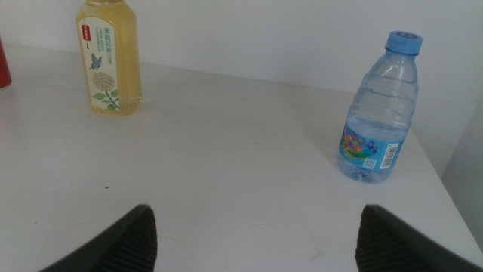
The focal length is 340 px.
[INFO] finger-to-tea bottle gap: 0.365m
